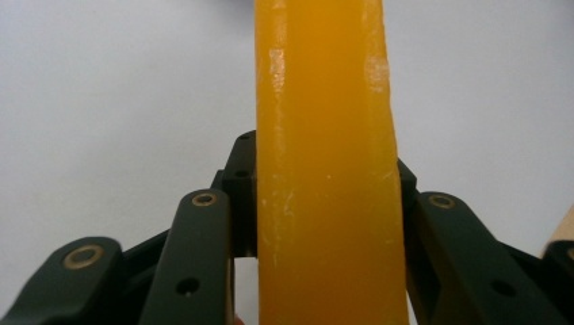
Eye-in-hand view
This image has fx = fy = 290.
1. Give the depth of the orange block at (325,168) relative to the camera.
around 7.2 centimeters
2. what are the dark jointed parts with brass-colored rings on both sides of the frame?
Those look like the gripper's own finger linkages.
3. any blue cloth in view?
No, no blue cloth here.
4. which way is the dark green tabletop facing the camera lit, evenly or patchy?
The surface isn't dark green, it's pale grey-white.
